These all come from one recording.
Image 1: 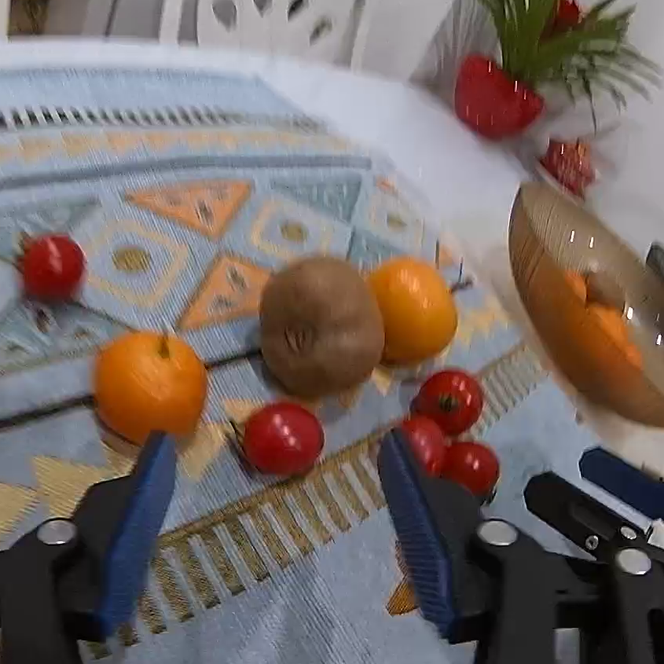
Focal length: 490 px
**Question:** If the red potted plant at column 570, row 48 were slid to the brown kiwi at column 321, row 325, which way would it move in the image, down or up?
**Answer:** Down.

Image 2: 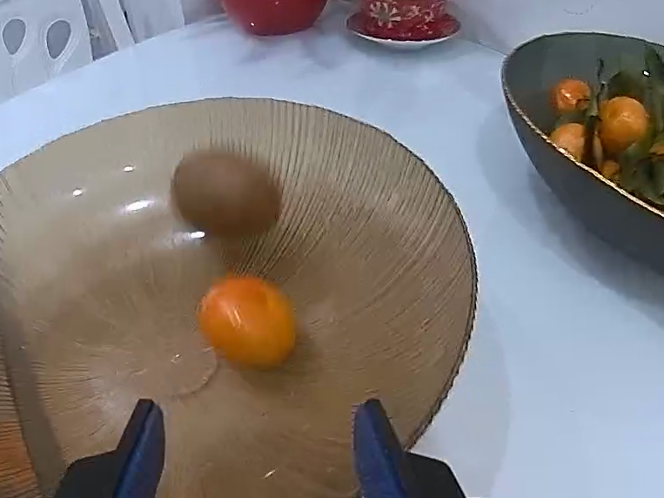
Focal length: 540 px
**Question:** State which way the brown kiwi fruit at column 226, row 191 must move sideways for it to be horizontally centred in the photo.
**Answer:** Right.

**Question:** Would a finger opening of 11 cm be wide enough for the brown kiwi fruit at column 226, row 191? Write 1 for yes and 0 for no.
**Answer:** 1

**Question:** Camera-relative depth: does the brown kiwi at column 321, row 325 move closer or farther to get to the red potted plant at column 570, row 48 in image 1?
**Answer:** Farther.

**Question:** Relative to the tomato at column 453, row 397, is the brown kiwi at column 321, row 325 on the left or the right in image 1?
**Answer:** Left.

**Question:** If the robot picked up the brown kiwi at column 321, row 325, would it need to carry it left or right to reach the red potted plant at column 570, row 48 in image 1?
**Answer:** Right.

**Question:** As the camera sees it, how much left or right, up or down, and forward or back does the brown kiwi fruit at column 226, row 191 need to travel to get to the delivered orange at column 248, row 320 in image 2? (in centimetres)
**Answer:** Right by 1.2 cm / down by 6.5 cm / back by 5.2 cm.

